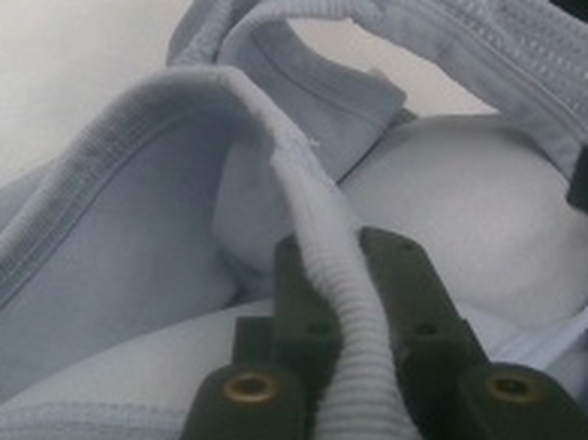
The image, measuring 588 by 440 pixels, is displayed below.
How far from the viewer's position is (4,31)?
0.760ft

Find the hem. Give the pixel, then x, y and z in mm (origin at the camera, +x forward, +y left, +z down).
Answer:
[351,381], at (80, -7, 20)

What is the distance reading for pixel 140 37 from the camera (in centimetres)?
26.1

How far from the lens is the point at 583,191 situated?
0.165 meters

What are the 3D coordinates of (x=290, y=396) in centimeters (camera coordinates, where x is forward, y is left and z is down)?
(7.0, 0.0, 1.9)

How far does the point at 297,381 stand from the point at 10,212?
15.1cm

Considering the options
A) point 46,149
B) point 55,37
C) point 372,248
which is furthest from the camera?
point 55,37

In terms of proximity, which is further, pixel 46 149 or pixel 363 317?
pixel 46 149

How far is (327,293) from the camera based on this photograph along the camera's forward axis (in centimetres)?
9.2

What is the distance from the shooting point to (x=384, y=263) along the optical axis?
0.319 feet

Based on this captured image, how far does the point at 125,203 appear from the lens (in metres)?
0.164

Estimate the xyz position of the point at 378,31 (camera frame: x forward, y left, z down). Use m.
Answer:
(0.189, -0.024, -0.053)

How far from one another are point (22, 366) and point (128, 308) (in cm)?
2.9

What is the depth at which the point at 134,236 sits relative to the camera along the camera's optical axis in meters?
0.166

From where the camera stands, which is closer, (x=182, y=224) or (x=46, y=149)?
(x=182, y=224)

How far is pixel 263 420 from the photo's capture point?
6.6cm

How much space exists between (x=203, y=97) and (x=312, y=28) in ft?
0.580
